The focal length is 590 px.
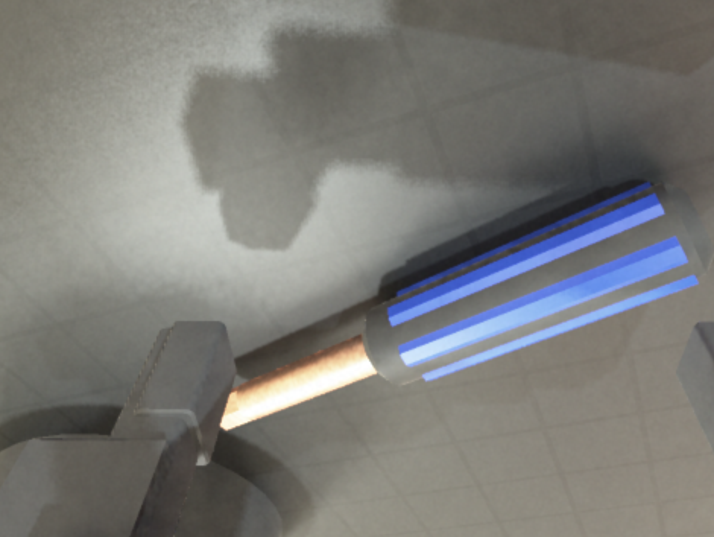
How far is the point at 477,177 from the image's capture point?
119 millimetres

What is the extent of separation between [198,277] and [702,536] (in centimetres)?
20.3

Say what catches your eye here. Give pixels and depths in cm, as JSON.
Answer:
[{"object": "screwdriver", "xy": [506, 298], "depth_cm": 11.7}]

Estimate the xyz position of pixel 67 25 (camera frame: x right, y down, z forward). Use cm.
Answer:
(-5.1, -4.3, 10.6)

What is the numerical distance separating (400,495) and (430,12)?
168 millimetres

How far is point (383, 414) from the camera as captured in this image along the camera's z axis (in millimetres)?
179

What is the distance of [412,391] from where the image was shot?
0.559 ft

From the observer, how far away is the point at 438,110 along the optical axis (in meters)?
0.109

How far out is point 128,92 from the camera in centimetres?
11.4

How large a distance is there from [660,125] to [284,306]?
9.4cm

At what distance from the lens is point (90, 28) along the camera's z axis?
0.347 ft

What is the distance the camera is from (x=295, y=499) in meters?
0.221

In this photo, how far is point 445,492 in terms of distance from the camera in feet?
0.683

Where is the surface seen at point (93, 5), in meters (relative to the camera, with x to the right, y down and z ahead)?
(-0.045, -0.045, 0.103)

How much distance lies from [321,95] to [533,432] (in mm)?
123
